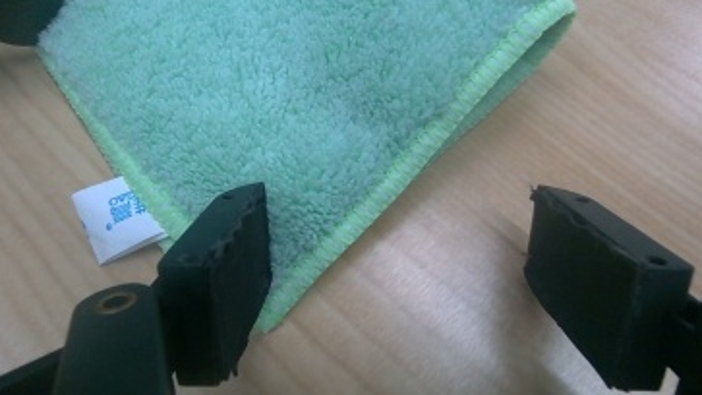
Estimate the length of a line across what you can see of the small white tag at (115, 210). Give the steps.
True size ≈ 1.9 cm
Edges: (104, 182), (132, 250)
Apparent size = sqrt((132 - 104)^2 + (250 - 182)^2) = 74 px
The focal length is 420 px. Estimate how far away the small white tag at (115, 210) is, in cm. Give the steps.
Depth = focal length * true size / apparent size = 420 * 1.9 / 74 = 10.8 cm
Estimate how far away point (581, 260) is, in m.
0.07
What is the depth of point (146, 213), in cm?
10.2
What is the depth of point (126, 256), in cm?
11.2
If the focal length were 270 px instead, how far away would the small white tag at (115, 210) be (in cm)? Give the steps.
Depth = focal length * true size / apparent size = 270 * 1.9 / 74 = 6.9 cm
